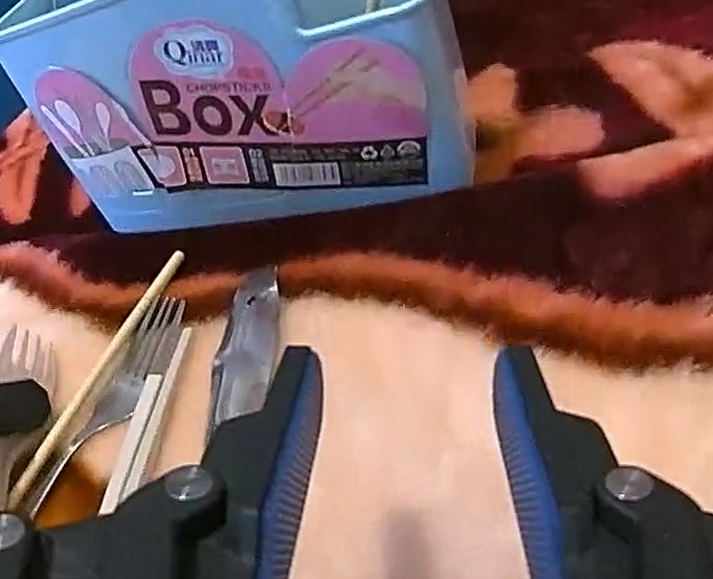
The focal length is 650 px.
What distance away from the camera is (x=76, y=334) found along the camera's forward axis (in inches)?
9.96

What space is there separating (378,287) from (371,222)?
0.120 feet

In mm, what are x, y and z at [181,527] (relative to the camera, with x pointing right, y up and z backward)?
(-22, -31, -76)

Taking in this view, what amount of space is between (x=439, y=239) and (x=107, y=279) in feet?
0.491

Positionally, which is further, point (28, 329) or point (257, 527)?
point (28, 329)

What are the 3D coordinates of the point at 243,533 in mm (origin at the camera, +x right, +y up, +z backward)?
(-15, -32, -79)

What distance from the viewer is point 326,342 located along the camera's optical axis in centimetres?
21.0

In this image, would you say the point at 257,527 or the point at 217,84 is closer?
the point at 257,527

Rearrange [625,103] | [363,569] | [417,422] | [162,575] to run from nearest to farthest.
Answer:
[162,575] < [363,569] < [417,422] < [625,103]

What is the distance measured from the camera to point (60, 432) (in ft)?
0.696

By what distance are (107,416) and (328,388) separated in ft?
0.277

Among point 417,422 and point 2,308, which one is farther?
point 2,308

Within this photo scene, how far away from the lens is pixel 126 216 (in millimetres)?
294

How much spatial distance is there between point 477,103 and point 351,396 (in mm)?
164

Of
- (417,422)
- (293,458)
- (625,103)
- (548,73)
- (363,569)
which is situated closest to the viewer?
(293,458)

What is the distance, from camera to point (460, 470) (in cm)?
16.4

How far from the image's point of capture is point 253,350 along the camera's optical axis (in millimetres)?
214

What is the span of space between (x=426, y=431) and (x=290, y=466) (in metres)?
0.086

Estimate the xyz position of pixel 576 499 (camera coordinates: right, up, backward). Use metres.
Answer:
(0.029, -0.029, -0.080)

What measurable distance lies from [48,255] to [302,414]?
25.4cm

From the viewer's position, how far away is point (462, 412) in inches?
6.93

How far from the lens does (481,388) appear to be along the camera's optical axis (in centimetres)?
17.9

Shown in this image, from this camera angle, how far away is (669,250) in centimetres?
18.8
